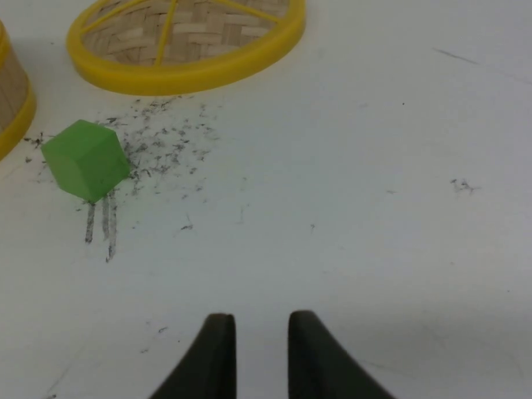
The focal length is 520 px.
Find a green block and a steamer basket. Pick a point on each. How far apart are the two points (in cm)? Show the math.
Green block: at (84, 153), depth ≈ 31.6 cm
Steamer basket: at (153, 47), depth ≈ 43.5 cm
Difference in the image plane ≈ 10.5 cm
Depth difference = 43.5 − 31.6 = 11.9 cm
Distance = √(difference in the image plane² + depth difference²) = √(10.5² + 11.9²) = 15.9 cm
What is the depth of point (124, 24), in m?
0.46
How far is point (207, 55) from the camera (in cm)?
42.4
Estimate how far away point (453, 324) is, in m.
0.24
